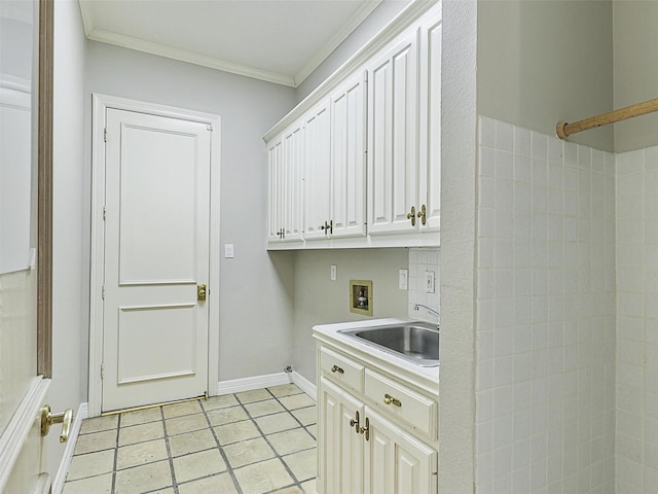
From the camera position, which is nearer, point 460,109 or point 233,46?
point 460,109

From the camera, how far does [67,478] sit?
2086mm

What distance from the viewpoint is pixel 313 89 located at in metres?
3.32

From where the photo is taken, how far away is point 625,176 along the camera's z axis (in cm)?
122

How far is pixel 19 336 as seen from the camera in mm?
700

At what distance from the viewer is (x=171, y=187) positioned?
3109 millimetres

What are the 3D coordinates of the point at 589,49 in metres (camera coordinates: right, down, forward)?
(0.78, -0.59, 1.19)

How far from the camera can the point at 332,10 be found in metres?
2.65

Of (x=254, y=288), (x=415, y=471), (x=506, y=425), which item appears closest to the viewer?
(x=506, y=425)

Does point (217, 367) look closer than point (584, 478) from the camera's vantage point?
No

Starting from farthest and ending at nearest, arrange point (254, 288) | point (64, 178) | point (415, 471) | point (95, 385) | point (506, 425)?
point (254, 288)
point (95, 385)
point (64, 178)
point (415, 471)
point (506, 425)

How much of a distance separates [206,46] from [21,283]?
2.87m

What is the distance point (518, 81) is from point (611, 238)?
59cm

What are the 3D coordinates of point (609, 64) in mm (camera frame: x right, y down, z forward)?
(873, -569, 1238)

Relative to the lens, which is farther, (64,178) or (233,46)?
(233,46)

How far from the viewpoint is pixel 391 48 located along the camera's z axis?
1812 millimetres

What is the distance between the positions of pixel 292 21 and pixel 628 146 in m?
2.31

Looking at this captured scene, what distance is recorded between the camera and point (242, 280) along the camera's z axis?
3398 mm

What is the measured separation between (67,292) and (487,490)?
2.20m

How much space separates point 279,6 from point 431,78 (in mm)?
1554

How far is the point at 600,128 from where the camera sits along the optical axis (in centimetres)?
121

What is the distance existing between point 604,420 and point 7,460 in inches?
56.8

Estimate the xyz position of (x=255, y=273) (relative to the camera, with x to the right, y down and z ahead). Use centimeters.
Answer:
(-64, 23, 346)
